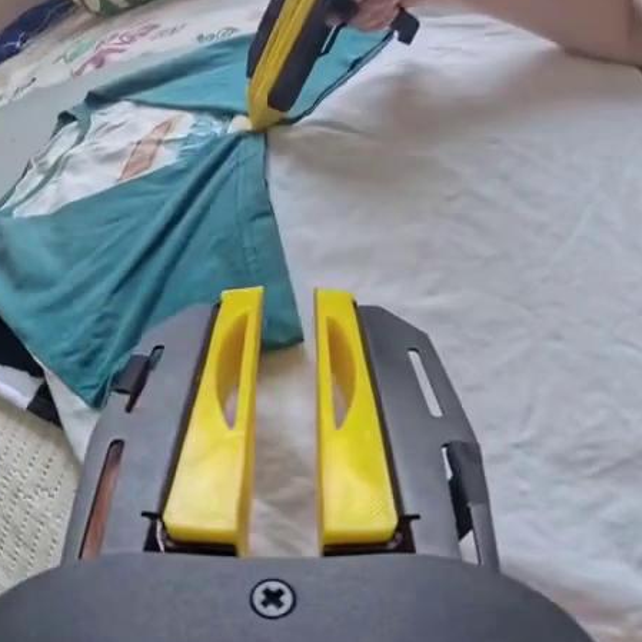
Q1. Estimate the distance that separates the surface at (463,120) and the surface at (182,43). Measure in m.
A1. 0.788m

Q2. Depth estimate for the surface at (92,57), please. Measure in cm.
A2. 96.8cm

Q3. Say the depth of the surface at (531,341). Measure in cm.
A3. 28.4cm

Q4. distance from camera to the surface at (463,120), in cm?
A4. 41.7cm

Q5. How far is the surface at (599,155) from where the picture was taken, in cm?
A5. 35.9cm

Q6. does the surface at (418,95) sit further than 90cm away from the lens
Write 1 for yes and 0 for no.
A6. 0

